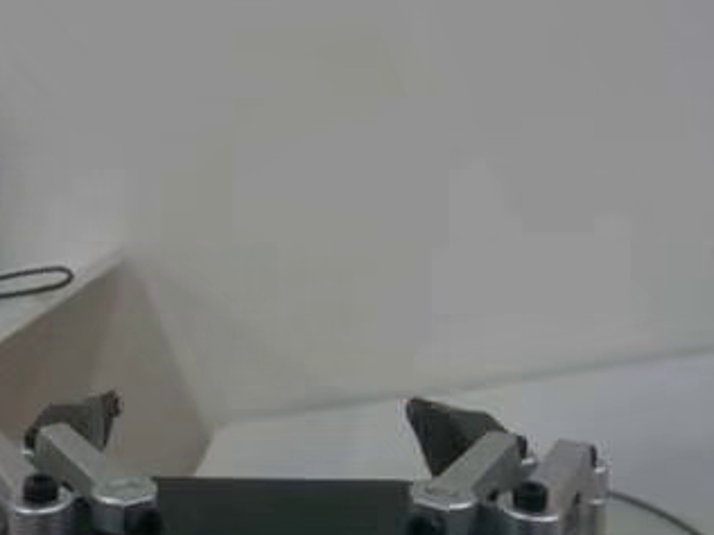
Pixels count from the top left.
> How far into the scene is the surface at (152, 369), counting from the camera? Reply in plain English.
Looks like 78.6 centimetres.
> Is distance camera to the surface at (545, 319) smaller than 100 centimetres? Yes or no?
yes
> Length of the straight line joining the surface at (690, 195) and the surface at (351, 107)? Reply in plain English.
They're about 30.9 centimetres apart.
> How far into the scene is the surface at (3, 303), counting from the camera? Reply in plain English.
Looks like 56.9 centimetres.
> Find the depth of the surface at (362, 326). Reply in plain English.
Maybe 75.6 centimetres.
